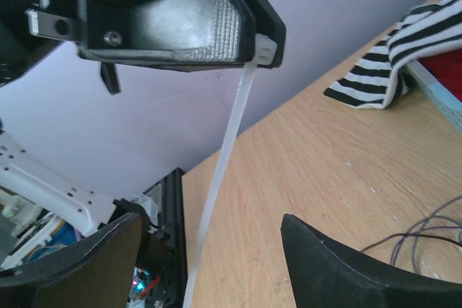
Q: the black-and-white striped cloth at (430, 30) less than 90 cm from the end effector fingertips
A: Yes.
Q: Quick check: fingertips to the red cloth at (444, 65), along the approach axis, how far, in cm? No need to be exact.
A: Around 28 cm.
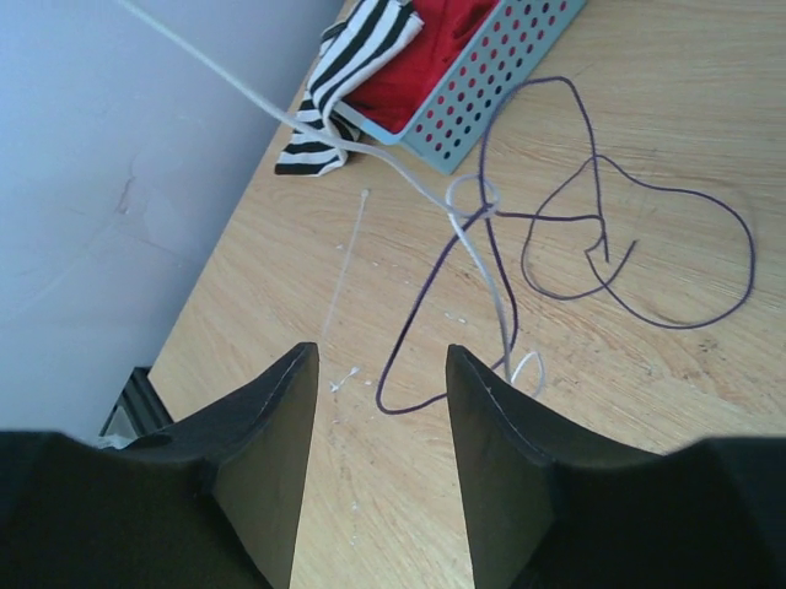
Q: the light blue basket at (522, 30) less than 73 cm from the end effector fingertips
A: Yes.
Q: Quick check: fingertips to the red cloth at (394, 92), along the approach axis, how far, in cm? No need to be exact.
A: Around 41 cm.
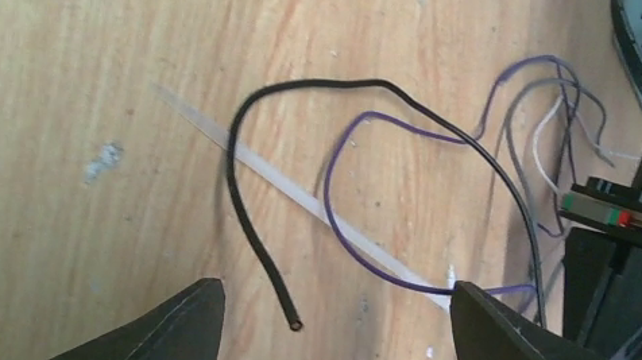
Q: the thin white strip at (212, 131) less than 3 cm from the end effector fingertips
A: No.
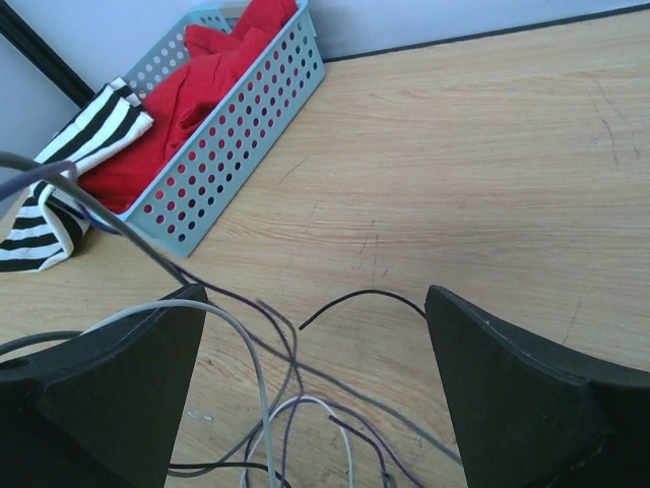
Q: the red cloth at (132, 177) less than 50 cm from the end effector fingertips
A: Yes.
